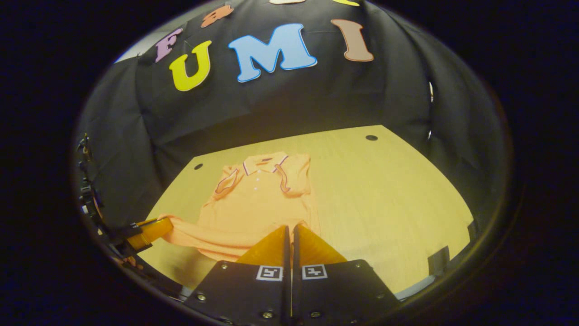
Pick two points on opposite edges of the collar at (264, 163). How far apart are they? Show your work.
Physical span: about 15.1 cm
Edges: (243, 167), (283, 160)
Apparent span = sqrt((283 - 243)^2 + (167 - 160)^2) = 41 px
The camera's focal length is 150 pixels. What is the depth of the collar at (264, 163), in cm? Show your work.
Distance from the camera = focal length * physical span / apparent span = 150 * 15.1 / 41 = 55.2 cm
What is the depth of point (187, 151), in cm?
71.5
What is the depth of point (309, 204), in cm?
31.9
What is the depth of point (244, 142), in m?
0.70
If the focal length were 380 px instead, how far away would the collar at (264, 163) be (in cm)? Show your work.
Distance from the camera = focal length * physical span / apparent span = 380 * 15.1 / 41 = 140.0 cm
